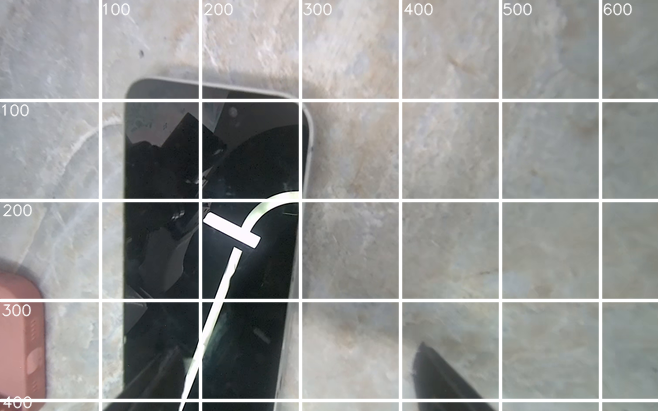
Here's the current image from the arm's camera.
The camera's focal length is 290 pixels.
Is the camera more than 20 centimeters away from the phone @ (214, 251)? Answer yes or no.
No.
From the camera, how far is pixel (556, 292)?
About 10.8 centimeters.
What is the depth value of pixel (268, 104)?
About 9.3 centimeters.
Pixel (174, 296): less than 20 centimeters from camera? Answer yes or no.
Yes.
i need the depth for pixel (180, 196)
About 10.3 centimeters.
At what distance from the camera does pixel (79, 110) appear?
About 11.0 centimeters.
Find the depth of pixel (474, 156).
About 10.1 centimeters.
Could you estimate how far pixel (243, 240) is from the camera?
About 10.4 centimeters.
